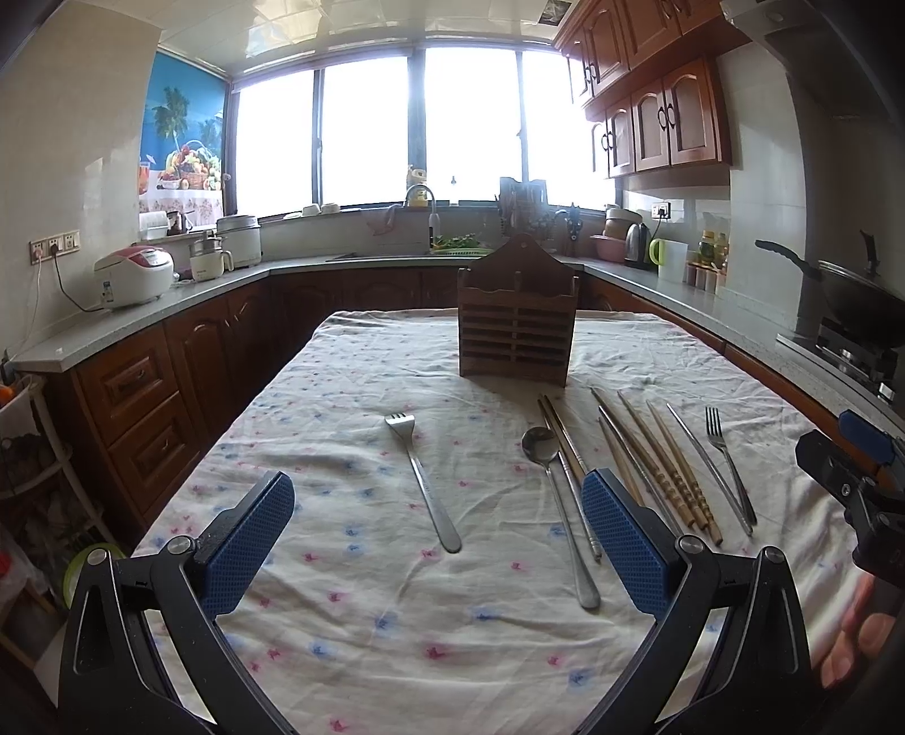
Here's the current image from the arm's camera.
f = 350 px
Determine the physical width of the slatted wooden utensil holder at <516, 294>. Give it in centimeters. 14.1 cm.
